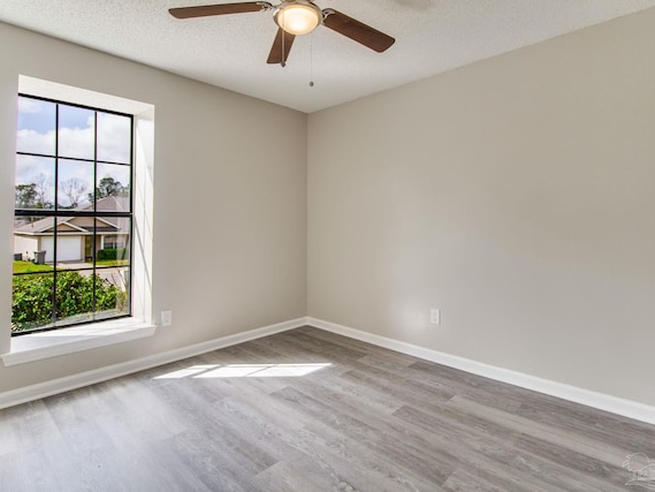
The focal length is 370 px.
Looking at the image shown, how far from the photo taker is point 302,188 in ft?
14.1

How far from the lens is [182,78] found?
3187 millimetres

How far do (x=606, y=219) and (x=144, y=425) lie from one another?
10.3ft

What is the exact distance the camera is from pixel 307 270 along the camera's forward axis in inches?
173

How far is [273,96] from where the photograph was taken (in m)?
3.70

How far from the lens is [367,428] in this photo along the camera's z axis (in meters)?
2.19

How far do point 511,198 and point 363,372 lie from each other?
177cm

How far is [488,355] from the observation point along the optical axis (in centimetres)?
295

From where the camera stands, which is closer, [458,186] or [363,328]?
[458,186]

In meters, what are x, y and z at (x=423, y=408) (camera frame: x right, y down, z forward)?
(0.62, 1.06, 2.42)

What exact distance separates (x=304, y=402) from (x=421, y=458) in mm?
857

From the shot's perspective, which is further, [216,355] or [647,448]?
[216,355]

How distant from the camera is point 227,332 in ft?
11.8

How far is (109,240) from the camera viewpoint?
123 inches

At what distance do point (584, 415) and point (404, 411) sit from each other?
1117mm

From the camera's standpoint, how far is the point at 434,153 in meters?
3.22

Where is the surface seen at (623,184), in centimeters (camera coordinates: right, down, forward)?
(185, -38, 236)

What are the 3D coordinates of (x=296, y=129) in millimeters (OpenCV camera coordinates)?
(-358, -1328, 4204)

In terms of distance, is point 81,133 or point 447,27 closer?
point 447,27

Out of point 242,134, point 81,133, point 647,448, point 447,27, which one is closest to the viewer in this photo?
point 647,448

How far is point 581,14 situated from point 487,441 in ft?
8.53

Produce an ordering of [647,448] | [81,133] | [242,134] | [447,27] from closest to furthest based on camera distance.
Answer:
[647,448] < [447,27] < [81,133] < [242,134]

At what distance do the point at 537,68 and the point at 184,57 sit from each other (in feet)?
8.51
